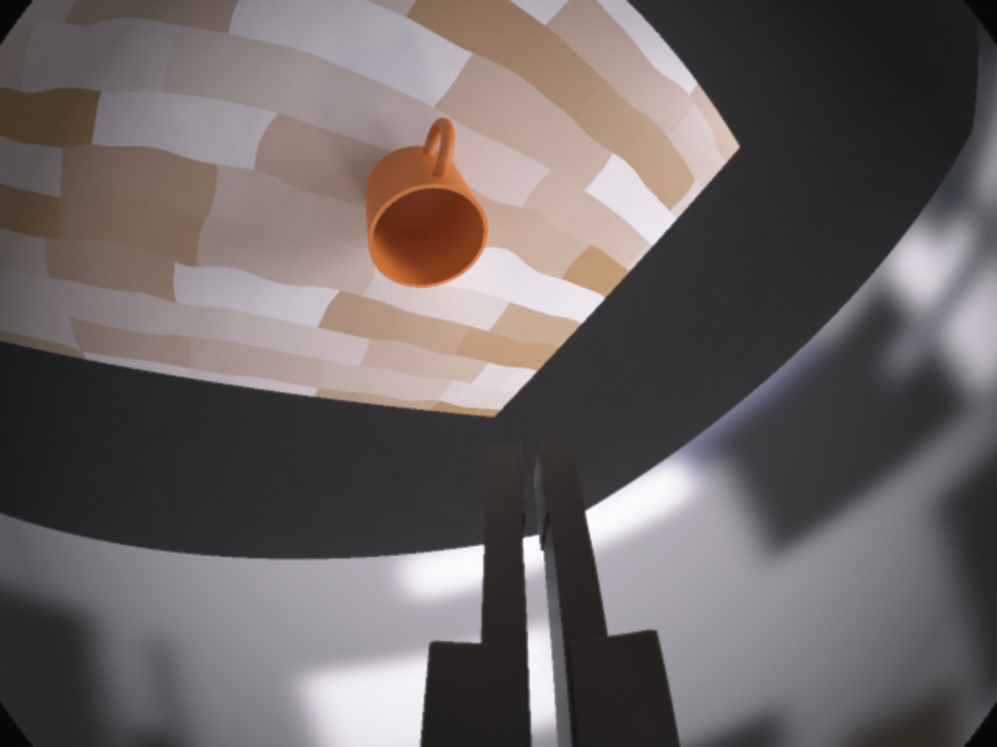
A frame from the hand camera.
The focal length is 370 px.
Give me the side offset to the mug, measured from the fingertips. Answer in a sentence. It comes to 7.9 centimetres left.
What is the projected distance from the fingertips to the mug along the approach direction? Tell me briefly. 25.5 centimetres more.
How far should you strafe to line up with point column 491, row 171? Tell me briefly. For point column 491, row 171: 1.8 centimetres left.
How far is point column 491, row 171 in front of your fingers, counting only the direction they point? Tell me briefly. About 26.3 centimetres.
